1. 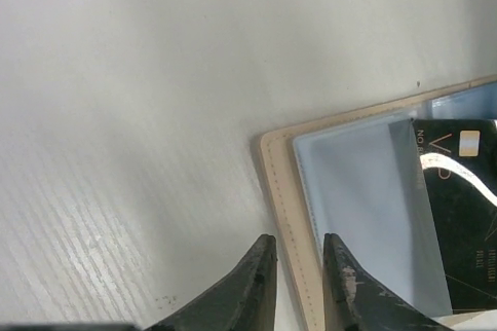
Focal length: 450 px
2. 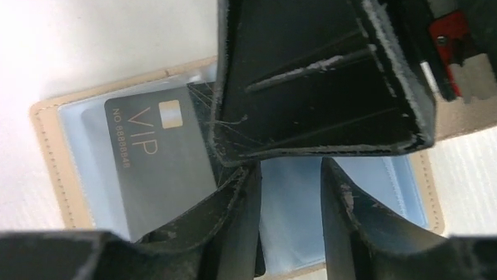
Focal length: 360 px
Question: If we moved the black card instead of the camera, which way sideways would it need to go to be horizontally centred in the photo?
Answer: Right.

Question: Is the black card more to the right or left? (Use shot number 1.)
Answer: Right.

